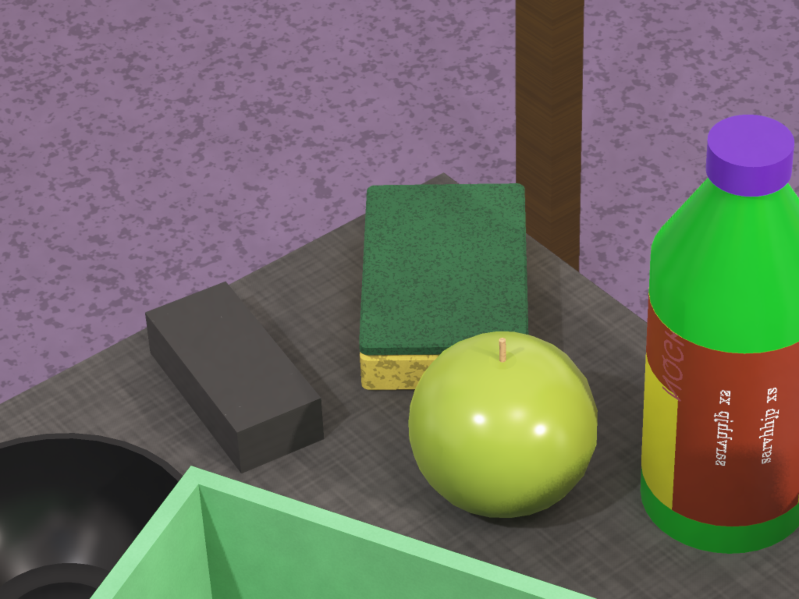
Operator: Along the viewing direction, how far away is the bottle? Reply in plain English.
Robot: Along the camera's viewing axis, the bottle is 35.2 inches out.
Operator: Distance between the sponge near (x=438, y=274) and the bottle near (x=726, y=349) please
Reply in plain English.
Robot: distance from the sponge near (x=438, y=274) to the bottle near (x=726, y=349) is roughly 7.4 inches
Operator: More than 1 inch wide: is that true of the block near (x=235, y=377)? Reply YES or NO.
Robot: YES.
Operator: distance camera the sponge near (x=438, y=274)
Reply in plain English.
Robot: From where the picture was taken, the sponge near (x=438, y=274) is about 41.4 inches away.
